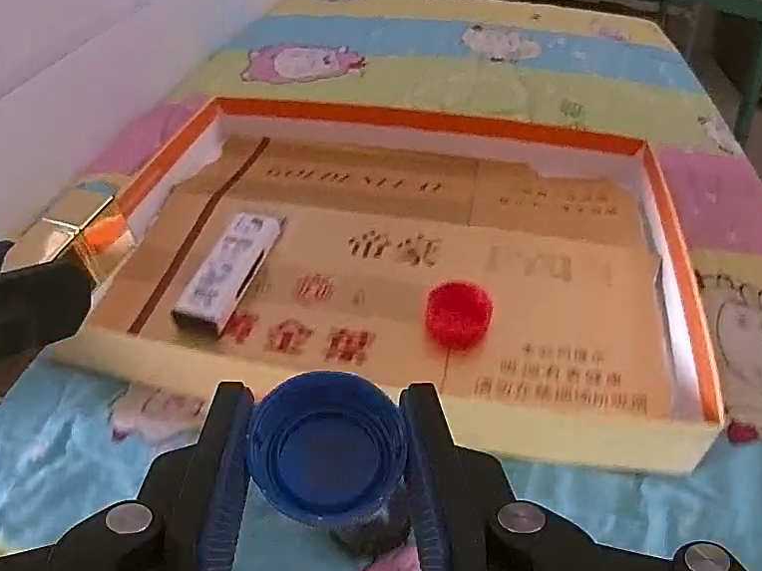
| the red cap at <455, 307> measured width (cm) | 3.1 |
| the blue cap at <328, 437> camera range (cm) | 11.5 |
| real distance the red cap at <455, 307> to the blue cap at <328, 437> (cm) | 17.8 |
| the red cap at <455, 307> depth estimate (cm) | 28.3 |
